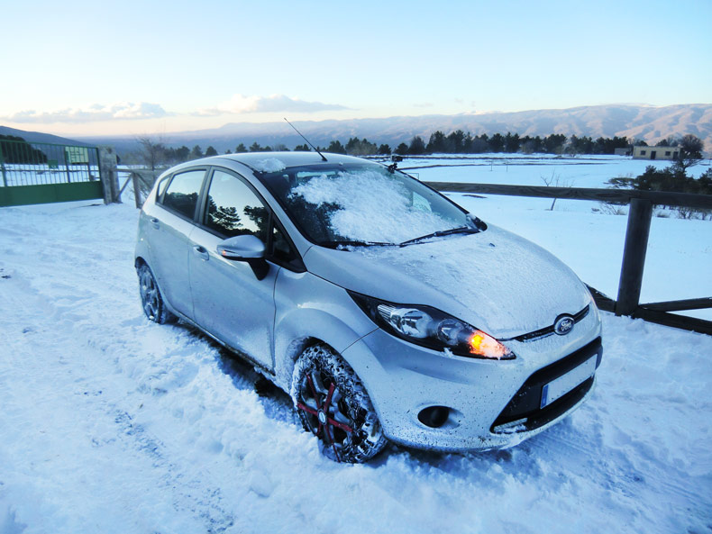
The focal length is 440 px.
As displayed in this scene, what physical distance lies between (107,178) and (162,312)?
38.3 ft

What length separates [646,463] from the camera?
7.67ft

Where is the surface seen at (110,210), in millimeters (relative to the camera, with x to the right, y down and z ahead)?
(-6908, -1597, 12258)

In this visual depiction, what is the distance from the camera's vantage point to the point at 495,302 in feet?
6.86

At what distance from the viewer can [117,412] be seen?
2.76 meters

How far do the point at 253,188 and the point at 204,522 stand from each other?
72.4 inches

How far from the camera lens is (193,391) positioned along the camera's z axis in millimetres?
2969

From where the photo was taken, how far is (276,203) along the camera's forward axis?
2609mm

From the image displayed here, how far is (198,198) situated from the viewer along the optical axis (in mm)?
3311

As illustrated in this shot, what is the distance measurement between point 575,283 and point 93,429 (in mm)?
2988

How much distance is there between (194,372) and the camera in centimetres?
322

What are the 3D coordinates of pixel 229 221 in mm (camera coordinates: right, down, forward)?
(-853, -304, 2936)

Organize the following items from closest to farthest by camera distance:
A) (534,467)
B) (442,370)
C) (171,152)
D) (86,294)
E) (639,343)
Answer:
(442,370) < (534,467) < (639,343) < (86,294) < (171,152)

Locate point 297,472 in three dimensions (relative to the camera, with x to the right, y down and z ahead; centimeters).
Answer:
(-30, 105, 223)

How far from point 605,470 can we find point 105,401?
9.91 ft

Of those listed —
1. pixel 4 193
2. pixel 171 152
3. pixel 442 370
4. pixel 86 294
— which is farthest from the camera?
pixel 171 152

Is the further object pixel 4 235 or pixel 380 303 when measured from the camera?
pixel 4 235

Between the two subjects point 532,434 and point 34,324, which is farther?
point 34,324

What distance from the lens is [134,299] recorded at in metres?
4.82

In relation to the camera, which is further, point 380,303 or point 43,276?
point 43,276

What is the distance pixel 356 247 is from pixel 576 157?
218 ft

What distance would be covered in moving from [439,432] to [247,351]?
139 centimetres

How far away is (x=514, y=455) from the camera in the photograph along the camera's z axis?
2377 mm
